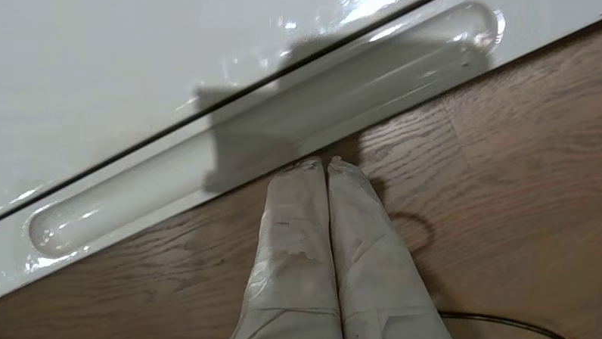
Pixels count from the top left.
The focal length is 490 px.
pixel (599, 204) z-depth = 0.684 m
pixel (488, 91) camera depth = 0.678 m
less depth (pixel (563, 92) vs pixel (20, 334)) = pixel (563, 92)
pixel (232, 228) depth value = 0.745 m
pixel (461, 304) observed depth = 0.724 m
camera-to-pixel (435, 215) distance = 0.708 m
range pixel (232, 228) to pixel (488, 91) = 0.412 m
